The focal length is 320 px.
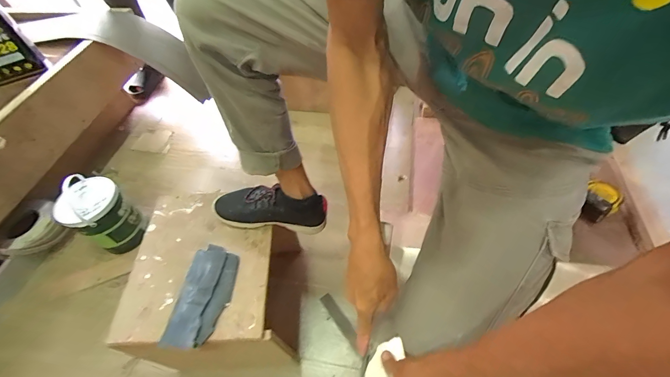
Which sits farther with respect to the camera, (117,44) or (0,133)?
(117,44)

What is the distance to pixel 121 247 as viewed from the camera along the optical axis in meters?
1.049

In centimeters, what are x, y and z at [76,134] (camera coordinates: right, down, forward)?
(-94.2, -19.8, 115.3)

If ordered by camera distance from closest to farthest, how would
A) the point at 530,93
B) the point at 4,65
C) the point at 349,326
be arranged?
the point at 530,93 < the point at 349,326 < the point at 4,65

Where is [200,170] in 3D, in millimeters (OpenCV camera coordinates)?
(-567, -74, 1336)

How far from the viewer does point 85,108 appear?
1.192 m

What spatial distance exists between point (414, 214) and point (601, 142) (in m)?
0.310

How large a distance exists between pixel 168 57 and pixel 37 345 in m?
1.283

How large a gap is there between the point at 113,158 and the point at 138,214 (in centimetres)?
43.9

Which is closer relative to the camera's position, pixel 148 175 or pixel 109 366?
pixel 109 366

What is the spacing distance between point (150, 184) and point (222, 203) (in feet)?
2.332

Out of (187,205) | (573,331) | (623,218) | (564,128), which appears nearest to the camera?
(573,331)

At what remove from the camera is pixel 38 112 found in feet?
3.177

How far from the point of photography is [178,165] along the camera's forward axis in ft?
4.432

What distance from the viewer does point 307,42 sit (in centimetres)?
44.1

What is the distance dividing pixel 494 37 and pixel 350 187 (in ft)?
0.684

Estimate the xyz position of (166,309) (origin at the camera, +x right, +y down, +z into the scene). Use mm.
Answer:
(-339, 244, 638)

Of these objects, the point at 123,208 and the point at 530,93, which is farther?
the point at 123,208

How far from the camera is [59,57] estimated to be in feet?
3.666

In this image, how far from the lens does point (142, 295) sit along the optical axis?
657 millimetres

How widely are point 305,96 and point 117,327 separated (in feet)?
3.682

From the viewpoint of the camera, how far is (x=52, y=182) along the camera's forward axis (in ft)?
3.550

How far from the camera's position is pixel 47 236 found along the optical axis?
1057mm
